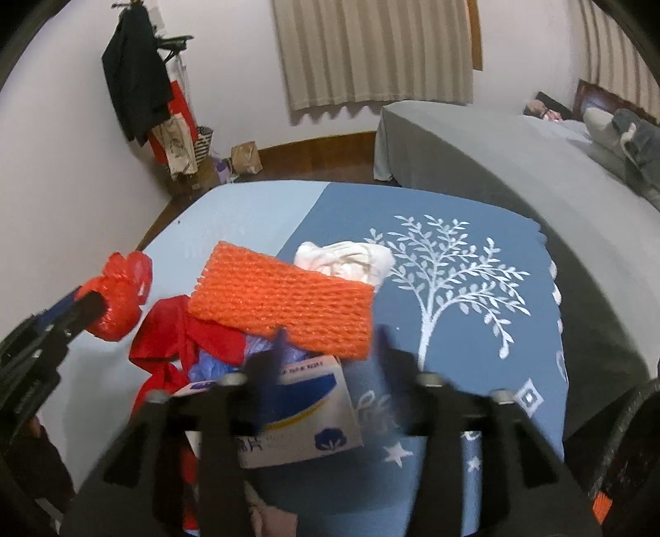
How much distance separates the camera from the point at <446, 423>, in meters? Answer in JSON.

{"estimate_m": 0.056}

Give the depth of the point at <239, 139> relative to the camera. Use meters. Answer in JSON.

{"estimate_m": 1.784}

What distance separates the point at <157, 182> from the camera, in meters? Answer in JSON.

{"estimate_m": 1.270}

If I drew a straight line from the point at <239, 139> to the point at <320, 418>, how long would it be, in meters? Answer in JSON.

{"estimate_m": 2.167}

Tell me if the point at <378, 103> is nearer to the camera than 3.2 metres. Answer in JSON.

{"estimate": true}

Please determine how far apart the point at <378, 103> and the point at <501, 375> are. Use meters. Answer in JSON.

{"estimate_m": 2.102}

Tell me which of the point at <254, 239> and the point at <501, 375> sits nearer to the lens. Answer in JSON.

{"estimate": "point at <501, 375>"}

